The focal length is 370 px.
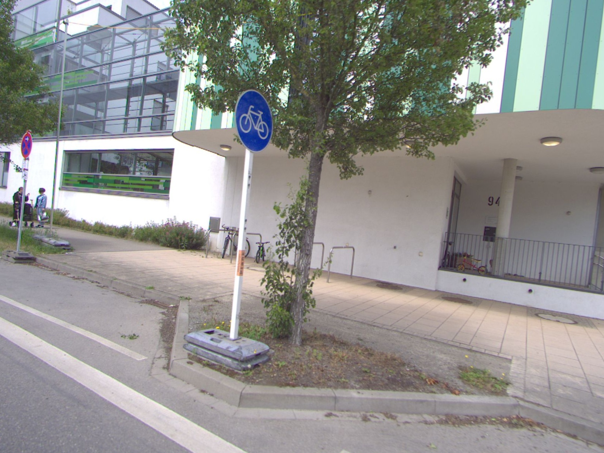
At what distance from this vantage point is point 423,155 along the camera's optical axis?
5.02m

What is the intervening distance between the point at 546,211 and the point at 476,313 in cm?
643

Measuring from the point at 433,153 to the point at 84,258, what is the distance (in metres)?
8.69

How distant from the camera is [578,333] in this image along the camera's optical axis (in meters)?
6.79

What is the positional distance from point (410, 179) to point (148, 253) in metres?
8.14

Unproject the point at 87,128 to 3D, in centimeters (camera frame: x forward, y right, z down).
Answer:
(2188, -1257, -554)

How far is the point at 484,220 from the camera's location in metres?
12.8

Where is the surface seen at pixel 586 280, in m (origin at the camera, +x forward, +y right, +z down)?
(11.26, 8.59, 1.57)

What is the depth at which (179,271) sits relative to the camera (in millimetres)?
8937

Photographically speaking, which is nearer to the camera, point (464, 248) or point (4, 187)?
point (464, 248)

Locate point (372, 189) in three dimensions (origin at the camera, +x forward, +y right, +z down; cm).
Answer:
(1134, 213, -108)

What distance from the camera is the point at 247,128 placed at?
3730mm

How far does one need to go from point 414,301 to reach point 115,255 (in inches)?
320

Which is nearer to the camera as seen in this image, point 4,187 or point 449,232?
point 449,232

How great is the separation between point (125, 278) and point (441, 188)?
8206 millimetres

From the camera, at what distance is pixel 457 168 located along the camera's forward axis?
1121 cm

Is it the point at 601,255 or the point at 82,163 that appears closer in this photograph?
the point at 601,255

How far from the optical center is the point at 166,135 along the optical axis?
16445 millimetres

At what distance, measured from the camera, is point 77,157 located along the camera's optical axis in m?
21.5

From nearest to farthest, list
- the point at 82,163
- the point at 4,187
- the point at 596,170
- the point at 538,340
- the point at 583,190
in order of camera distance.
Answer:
the point at 538,340 → the point at 596,170 → the point at 583,190 → the point at 82,163 → the point at 4,187

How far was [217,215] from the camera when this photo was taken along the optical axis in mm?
14580

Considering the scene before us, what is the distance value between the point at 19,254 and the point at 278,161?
790 cm

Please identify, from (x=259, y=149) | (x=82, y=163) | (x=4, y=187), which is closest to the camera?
(x=259, y=149)
